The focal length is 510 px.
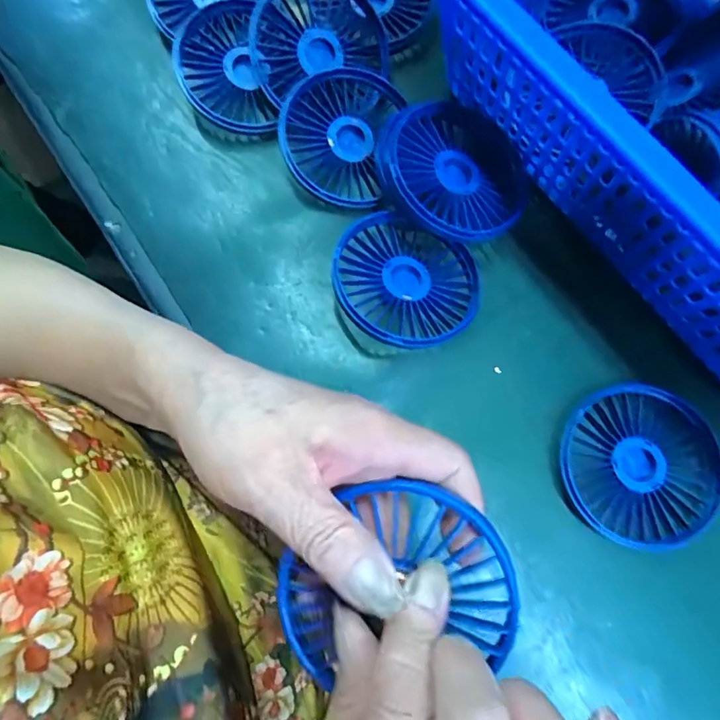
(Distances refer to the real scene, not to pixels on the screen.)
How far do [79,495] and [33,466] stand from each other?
0.02 metres

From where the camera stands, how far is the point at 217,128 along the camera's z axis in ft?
1.11

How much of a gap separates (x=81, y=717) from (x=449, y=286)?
0.26m

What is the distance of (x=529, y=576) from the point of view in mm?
281

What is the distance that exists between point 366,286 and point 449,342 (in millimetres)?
61

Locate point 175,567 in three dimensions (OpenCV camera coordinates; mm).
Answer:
(-81, 91, 221)

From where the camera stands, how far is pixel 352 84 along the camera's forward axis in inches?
13.11

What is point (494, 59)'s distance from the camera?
0.905ft

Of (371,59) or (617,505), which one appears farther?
(371,59)

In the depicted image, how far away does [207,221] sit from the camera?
0.32 m

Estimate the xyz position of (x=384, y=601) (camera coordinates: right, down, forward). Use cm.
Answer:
(0.8, 7.8, 16.3)

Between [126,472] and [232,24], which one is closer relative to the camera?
[126,472]

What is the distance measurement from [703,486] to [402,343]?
18.5cm

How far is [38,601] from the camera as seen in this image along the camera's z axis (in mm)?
171

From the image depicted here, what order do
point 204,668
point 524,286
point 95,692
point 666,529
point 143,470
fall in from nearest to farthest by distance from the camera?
1. point 95,692
2. point 204,668
3. point 143,470
4. point 666,529
5. point 524,286

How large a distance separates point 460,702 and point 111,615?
133mm

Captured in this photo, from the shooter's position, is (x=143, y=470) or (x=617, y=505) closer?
(x=143, y=470)

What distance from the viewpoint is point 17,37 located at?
0.35m

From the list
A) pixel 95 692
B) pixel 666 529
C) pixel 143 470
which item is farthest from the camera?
pixel 666 529

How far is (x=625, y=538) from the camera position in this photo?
0.894 feet

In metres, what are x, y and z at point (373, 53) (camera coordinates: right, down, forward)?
(0.009, -0.210, 0.346)

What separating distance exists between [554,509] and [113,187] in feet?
1.10

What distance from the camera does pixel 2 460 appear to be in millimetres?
184
